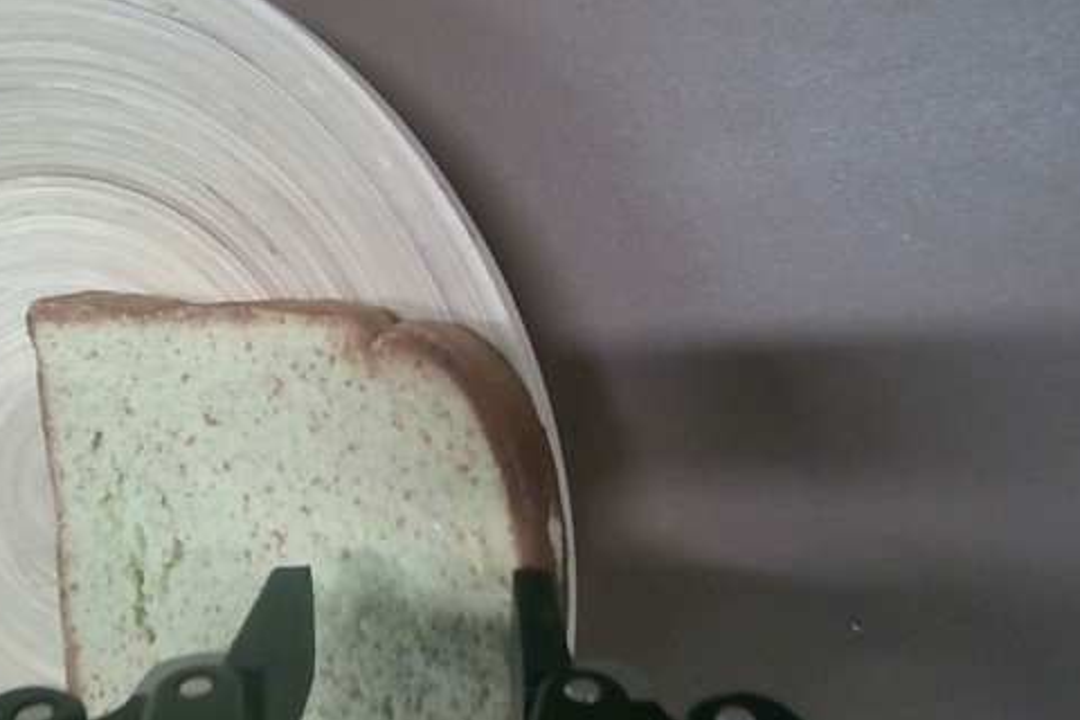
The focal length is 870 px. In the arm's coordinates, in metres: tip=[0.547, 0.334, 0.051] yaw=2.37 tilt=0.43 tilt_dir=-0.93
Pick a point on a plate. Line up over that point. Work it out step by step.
Plate: pixel (10, 109)
Spot straight below the gripper: (430, 615)
Offset right in the image ≈ -0.128 m
Offset up in the image ≈ 0.110 m
Image right, in the arm's axes = (cos(yaw), sin(yaw)) = (cos(2.37), sin(2.37)) = (-0.717, 0.697)
Image up, in the arm's axes = (-sin(yaw), cos(yaw)) = (-0.697, -0.717)
Move = offset right × image right + offset up × image up = -0.128 × (-0.717, 0.697) + 0.110 × (-0.697, -0.717) = (0.015, -0.168) m
Target = tip + move = (0.547, 0.334) + (0.015, -0.168) = (0.562, 0.166) m
Length of the move = √(0.015² + (-0.168)²) = 0.169 m
Lined up before the move (within 0.02 m)? 0.169 ≥ 0.02, so no
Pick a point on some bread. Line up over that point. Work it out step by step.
Bread: pixel (235, 439)
Spot straight below the gripper: (430, 615)
Offset right in the image ≈ -0.048 m
Offset up in the image ≈ 0.030 m
Image right, in the arm's axes = (cos(yaw), sin(yaw)) = (cos(2.37), sin(2.37)) = (-0.717, 0.697)
Image up, in the arm's axes = (-sin(yaw), cos(yaw)) = (-0.697, -0.717)
Move = offset right × image right + offset up × image up = -0.048 × (-0.717, 0.697) + 0.030 × (-0.697, -0.717) = (0.014, -0.055) m
Target = tip + move = (0.547, 0.334) + (0.014, -0.055) = (0.561, 0.279) m
Length of the move = √(0.014² + (-0.055)²) = 0.057 m
Lined up before the move (within 0.02 m)? 0.057 ≥ 0.02, so no
